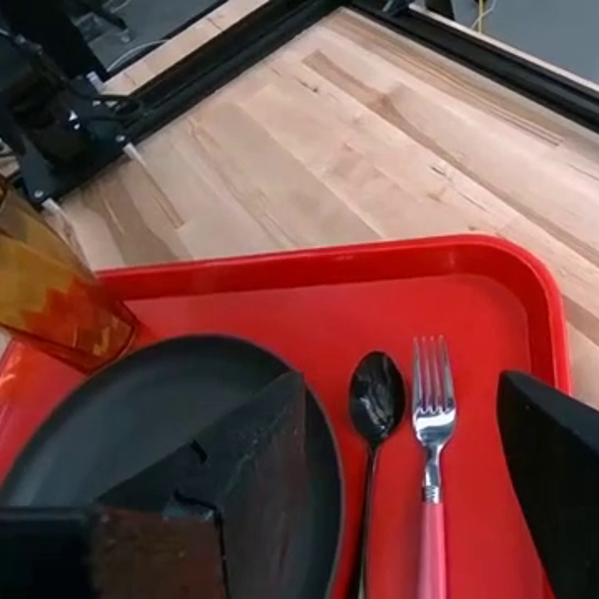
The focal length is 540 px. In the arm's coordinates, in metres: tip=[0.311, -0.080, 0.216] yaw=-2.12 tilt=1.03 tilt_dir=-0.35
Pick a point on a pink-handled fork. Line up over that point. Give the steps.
Pink-handled fork: pixel (433, 380)
Spot straight below the gripper: (510, 583)
Gap right in the picture ≈ -0.029 m
Gap up in the picture ≈ 0.122 m
Picture right, in the arm's axes = (cos(yaw), sin(yaw)) = (cos(-2.12), sin(-2.12)) = (-0.522, -0.853)
Picture up, in the arm's axes = (-sin(yaw), cos(yaw)) = (0.853, -0.522)
Move = gap right × picture right + gap up × picture up = -0.029 × (-0.522, -0.853) + 0.122 × (0.853, -0.522) = (0.119, -0.039) m
New position = tip + move = (0.311, -0.080) + (0.119, -0.039) = (0.430, -0.119) m
Length of the move = √(0.119² + (-0.039)²) = 0.125 m
Lined up already (within 0.02 m)? 0.125 ≥ 0.02, so no
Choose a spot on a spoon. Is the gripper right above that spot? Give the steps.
Spoon: pixel (376, 385)
Spot straight below the gripper: (510, 583)
Gap right in the picture ≈ -0.063 m
Gap up in the picture ≈ 0.116 m
Picture right, in the arm's axes = (cos(yaw), sin(yaw)) = (cos(-2.12), sin(-2.12)) = (-0.522, -0.853)
Picture up, in the arm's axes = (-sin(yaw), cos(yaw)) = (0.853, -0.522)
Move = gap right × picture right + gap up × picture up = -0.063 × (-0.522, -0.853) + 0.116 × (0.853, -0.522) = (0.132, -0.007) m
New position = tip + move = (0.311, -0.080) + (0.132, -0.007) = (0.443, -0.087) m
Length of the move = √(0.132² + (-0.007)²) = 0.132 m
Lined up (within 0.02 m)? 0.132 ≥ 0.02, so no
